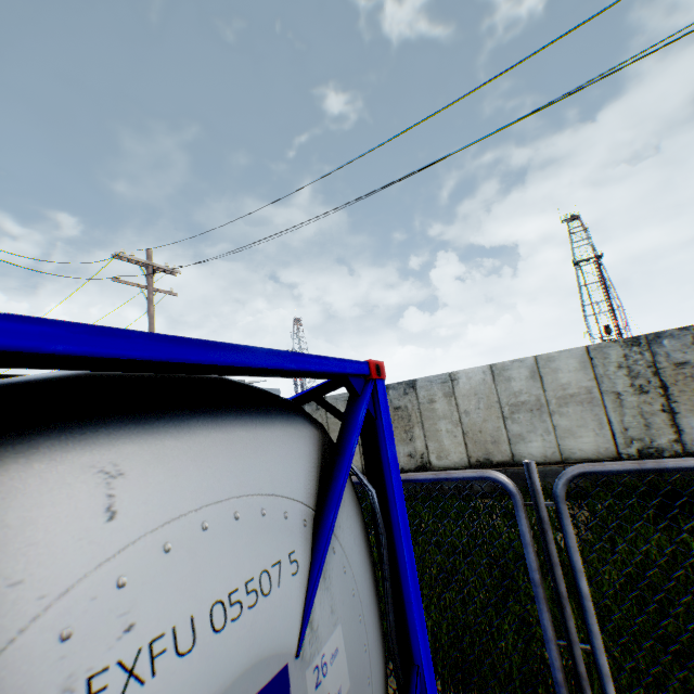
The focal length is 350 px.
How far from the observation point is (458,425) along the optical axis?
35.0 feet

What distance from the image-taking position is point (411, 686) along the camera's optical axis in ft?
6.58

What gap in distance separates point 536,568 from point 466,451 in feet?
29.1

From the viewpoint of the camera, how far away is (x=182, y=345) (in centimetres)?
119

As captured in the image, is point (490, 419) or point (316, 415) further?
point (316, 415)

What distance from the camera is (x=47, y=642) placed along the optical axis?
0.80 m

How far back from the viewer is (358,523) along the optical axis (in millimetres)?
2141

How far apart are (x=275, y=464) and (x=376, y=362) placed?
42.6 inches

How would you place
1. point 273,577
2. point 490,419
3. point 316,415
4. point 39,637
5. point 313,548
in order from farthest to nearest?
point 316,415 > point 490,419 > point 313,548 > point 273,577 > point 39,637

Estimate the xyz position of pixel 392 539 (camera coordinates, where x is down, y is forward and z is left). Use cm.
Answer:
(124, 223, -29)

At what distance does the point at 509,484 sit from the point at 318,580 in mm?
1419

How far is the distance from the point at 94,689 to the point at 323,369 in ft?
4.44

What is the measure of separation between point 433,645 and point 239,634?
4.07 meters

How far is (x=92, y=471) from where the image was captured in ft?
3.34

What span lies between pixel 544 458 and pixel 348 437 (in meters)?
9.48

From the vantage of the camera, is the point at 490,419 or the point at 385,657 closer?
the point at 385,657

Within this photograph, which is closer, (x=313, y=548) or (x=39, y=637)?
(x=39, y=637)

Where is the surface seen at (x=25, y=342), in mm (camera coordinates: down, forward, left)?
(-12, 831, 770)

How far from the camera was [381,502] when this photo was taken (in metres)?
2.29

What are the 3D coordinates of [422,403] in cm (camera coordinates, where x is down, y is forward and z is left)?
(186, 1132, -246)

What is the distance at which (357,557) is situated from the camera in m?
1.97

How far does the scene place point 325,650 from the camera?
1440mm

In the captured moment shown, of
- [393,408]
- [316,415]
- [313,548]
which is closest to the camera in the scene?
[313,548]
